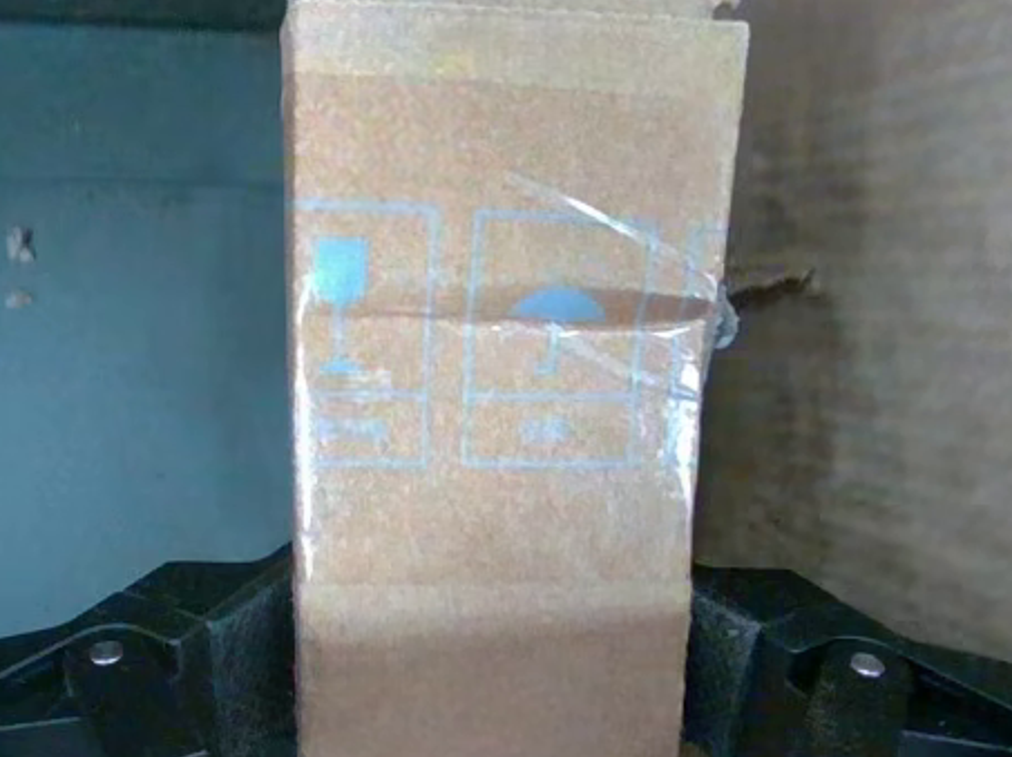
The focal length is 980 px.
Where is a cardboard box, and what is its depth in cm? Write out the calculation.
Position in the image: (510, 110)
Edges: (296, 461), (693, 461)
Apparent size = 693 - 296 = 397 px
Actual size ≈ 5.0 cm
Distance from the camera = focal length * actual size / apparent size = 980 * 5.0 / 397 = 12.3 cm
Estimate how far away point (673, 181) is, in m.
0.12
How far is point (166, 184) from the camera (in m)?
0.27
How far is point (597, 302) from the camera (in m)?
0.12
